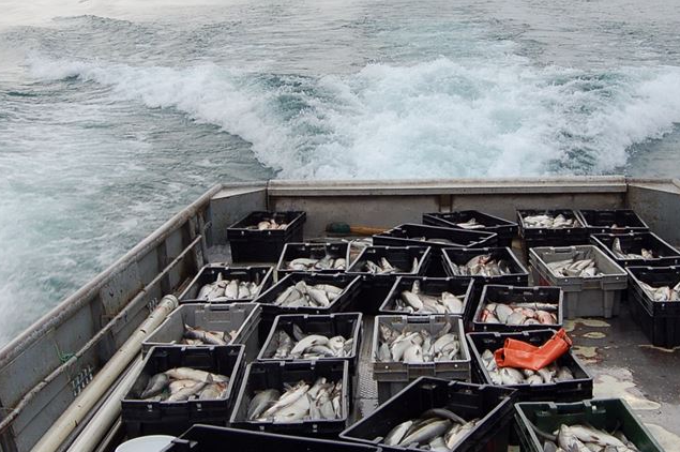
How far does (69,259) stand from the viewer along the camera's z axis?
12.3 metres

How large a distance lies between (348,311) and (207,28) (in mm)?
28544

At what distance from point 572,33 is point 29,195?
2068 cm

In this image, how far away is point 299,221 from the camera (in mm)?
8089

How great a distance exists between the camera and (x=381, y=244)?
24.4 ft

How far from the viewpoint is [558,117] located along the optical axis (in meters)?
16.7

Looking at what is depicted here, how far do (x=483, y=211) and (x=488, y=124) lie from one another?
8.32 m

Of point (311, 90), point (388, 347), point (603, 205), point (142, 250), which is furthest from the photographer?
point (311, 90)

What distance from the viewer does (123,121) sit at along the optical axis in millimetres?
19907

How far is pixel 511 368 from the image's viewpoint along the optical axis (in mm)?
4841

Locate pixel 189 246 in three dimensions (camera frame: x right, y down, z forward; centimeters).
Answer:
(-152, 20, 760)

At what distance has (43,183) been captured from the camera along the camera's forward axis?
49.5 feet

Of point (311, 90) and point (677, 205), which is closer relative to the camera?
point (677, 205)

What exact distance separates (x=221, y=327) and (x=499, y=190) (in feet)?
12.7

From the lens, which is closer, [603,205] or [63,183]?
[603,205]

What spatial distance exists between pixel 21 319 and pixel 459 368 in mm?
7949

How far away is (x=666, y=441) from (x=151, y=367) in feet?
11.0

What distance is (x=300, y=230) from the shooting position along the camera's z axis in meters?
8.30

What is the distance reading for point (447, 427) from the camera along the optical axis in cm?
422

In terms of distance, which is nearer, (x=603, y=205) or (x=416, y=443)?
(x=416, y=443)

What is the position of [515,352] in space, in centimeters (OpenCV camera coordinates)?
(117, 83, 489)

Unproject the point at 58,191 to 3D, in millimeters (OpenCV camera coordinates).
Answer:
(-5486, -703, 14743)

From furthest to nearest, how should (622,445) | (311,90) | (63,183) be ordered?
(311,90), (63,183), (622,445)
